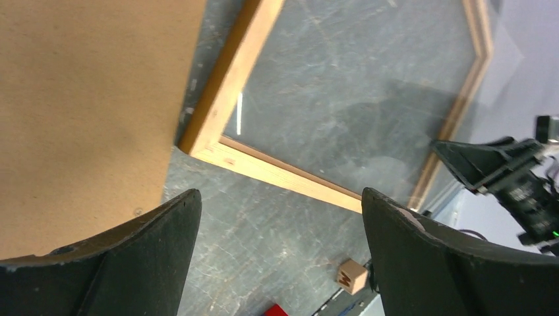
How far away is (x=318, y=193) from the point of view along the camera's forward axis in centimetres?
27.7

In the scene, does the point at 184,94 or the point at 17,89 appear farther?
the point at 184,94

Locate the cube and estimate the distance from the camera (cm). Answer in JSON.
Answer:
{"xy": [352, 275], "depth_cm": 38.8}

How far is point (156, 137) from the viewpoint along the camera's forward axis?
17.3 centimetres

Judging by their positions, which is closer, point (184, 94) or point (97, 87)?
point (97, 87)

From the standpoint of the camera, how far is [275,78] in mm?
223

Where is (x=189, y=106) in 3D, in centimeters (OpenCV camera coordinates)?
(-6.2, -3.4, 18.6)

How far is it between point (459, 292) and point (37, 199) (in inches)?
7.28

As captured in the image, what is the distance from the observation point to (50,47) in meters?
0.129

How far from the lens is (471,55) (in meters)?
0.472

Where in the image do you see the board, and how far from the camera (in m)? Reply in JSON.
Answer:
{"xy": [86, 99], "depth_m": 0.144}

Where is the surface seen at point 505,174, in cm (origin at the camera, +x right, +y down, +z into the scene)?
(31.1, 2.1, 39.6)

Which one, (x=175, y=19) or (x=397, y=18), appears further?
(x=397, y=18)

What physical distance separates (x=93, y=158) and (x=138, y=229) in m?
0.090

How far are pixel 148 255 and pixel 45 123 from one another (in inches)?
3.88

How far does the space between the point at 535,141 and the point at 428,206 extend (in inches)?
8.86

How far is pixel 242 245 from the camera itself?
10.24 inches

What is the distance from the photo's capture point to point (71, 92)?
0.457ft

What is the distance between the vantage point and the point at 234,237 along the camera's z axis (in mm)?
251
